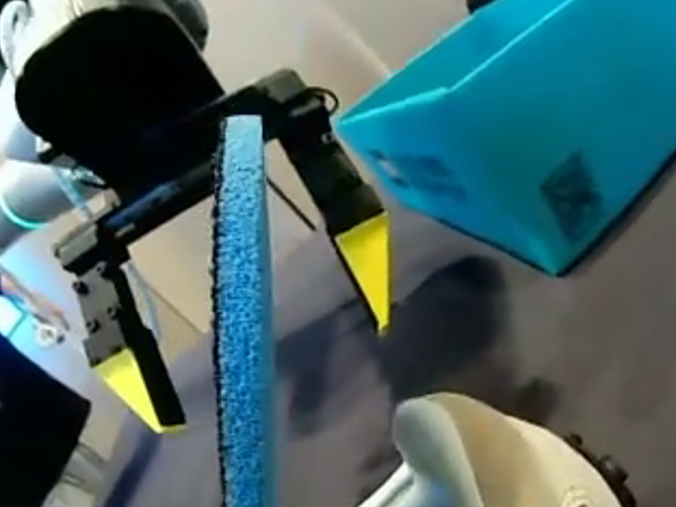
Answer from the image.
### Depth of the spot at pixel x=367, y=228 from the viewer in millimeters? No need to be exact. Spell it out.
One hundred fifty-seven millimetres.

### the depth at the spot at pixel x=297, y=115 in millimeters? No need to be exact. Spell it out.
One hundred seventy-three millimetres.

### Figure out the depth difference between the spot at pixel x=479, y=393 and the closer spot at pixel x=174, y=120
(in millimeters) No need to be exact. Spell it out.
Seventy-eight millimetres.

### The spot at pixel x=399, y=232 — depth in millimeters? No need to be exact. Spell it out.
Five hundred forty-nine millimetres.

